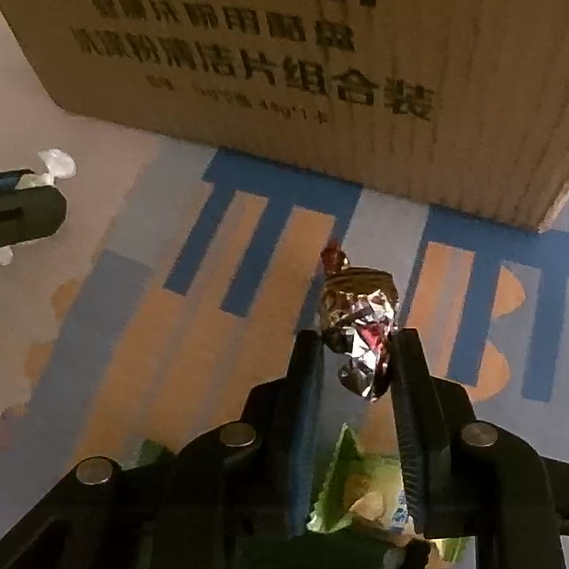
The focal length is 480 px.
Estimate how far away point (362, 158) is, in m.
0.16
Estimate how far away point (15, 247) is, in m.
0.17
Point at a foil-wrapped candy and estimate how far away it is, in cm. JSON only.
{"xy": [359, 298], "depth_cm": 11.4}
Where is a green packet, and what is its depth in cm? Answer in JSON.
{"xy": [364, 487], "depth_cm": 10.8}
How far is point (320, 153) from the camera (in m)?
0.16
